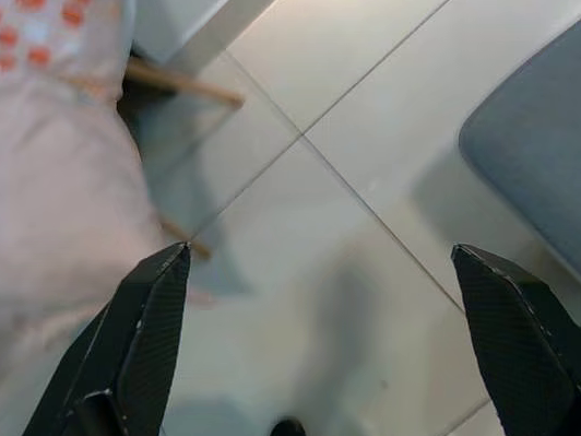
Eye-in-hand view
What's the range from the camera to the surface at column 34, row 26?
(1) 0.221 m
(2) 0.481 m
(2) 0.481 m
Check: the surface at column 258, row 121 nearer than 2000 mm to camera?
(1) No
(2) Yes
(2) Yes
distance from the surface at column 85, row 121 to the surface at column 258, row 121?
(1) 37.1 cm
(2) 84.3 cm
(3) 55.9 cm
(3) 55.9 cm
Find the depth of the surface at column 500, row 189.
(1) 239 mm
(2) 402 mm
(2) 402 mm
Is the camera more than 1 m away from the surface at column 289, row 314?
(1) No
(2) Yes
(1) No
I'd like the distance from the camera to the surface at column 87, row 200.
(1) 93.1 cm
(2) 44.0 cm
(2) 44.0 cm
